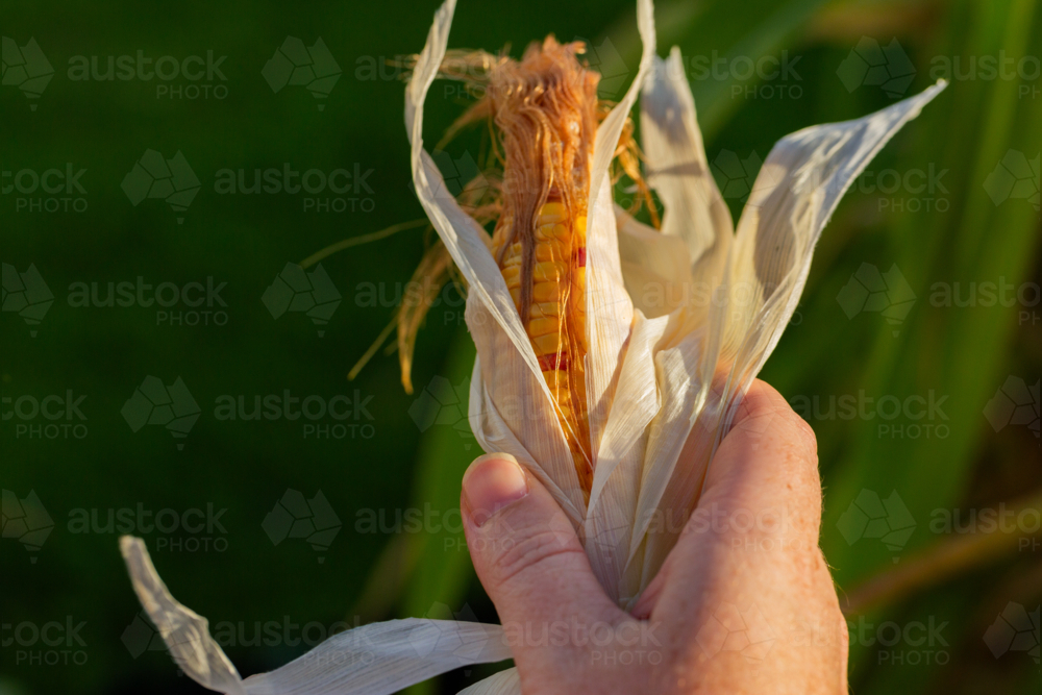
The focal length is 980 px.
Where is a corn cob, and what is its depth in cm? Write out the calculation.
Position in the image: (548, 218)
Endpoints: (536, 46), (586, 493)
Apparent size = √((586 − 536)² + (493 − 46)²) = 450 px
Actual size ≈ 11.5 cm
Depth = focal length × actual size / apparent size = 980 × 11.5 / 450 = 25.0 cm
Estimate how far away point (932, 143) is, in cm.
32.2
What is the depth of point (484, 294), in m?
0.23
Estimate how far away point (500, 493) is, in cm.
22.8
